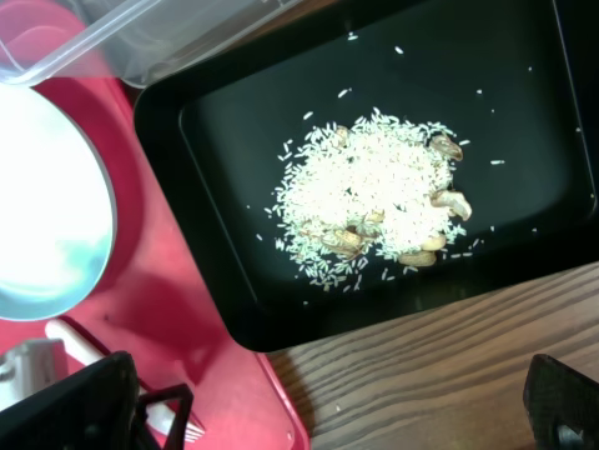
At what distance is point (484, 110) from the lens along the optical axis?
246 millimetres

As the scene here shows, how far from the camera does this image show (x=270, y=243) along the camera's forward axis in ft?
0.974

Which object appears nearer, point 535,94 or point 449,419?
point 535,94

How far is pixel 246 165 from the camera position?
28.4cm

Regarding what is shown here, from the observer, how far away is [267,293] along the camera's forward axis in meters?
0.309

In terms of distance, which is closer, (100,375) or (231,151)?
(100,375)

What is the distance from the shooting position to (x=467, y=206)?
0.262 m

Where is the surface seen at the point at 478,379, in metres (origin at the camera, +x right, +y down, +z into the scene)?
(0.137, 0.118, 0.299)

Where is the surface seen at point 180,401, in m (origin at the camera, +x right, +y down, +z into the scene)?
(-0.092, 0.137, 0.322)

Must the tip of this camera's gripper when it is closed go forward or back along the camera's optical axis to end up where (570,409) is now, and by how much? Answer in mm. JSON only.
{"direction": "back", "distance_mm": 21}

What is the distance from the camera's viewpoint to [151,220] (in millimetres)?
310

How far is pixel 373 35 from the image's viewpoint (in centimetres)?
24.7

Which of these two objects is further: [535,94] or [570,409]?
[535,94]

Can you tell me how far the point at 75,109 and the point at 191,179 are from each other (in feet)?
0.322

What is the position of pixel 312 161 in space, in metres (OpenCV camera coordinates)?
(0.009, -0.043, 0.274)

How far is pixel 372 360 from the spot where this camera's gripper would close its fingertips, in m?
0.233

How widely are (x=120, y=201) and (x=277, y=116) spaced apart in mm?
135

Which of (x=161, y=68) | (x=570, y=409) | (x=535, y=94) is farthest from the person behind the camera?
(x=161, y=68)

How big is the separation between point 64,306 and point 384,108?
0.922ft

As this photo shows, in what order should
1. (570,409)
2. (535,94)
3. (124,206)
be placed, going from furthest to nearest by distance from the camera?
(124,206) → (535,94) → (570,409)

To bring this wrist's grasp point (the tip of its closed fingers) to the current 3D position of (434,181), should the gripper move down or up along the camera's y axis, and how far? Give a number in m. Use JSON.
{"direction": "up", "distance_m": 0.063}

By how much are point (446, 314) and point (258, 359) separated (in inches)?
5.86

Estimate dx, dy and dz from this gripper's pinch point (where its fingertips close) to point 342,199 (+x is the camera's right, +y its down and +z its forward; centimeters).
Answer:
(2.2, -5.2, 18.0)

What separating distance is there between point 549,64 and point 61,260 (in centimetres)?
37.2

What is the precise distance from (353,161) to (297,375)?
0.177 meters

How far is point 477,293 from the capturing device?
253 mm

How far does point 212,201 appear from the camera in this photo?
0.969 feet
